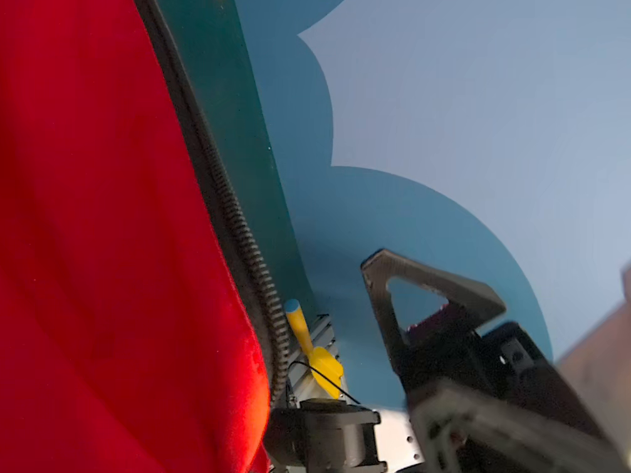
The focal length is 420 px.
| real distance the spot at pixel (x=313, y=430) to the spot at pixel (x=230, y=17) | 58.7cm |
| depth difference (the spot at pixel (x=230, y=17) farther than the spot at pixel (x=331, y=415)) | 22.7cm |
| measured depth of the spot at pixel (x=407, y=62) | 68.4cm |
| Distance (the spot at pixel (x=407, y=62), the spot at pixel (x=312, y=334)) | 42.9cm |
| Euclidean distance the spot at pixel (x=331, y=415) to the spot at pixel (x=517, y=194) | 41.0cm |
